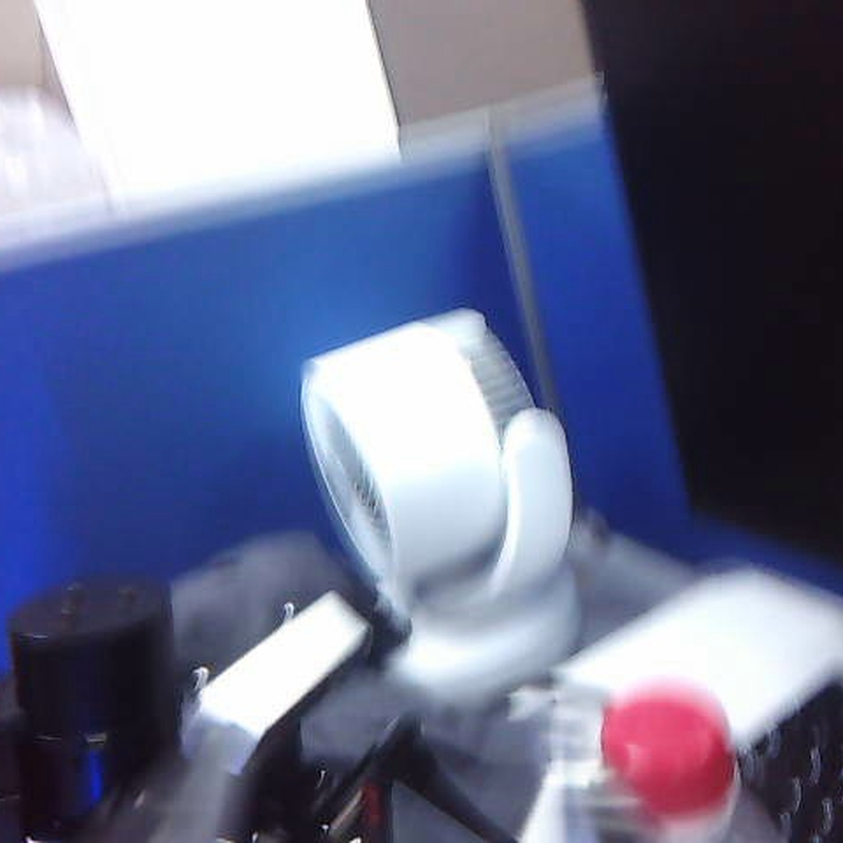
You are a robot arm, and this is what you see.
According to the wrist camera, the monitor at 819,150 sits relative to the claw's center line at 1.0 cm up.
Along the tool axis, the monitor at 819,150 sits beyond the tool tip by 25.3 cm.
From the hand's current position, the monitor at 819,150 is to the right.
